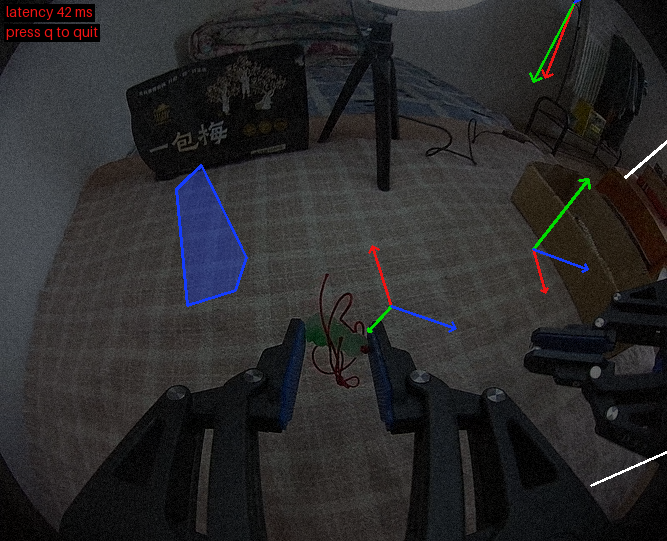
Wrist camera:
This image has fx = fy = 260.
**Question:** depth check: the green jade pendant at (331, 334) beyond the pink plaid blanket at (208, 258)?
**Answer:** No.

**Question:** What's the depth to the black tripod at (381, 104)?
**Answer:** 240 millimetres.

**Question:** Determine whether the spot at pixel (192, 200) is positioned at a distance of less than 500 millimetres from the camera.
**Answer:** Yes.

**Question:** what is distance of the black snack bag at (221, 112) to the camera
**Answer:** 253 millimetres.

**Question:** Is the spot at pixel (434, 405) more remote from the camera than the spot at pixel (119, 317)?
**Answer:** No.

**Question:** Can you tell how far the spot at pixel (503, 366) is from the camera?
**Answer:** 160 millimetres.

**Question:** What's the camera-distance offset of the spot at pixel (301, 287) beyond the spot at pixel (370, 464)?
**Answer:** 76 millimetres.

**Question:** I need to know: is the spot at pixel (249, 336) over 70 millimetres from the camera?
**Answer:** Yes.

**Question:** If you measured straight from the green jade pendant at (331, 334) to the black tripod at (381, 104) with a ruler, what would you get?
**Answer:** 247 millimetres.

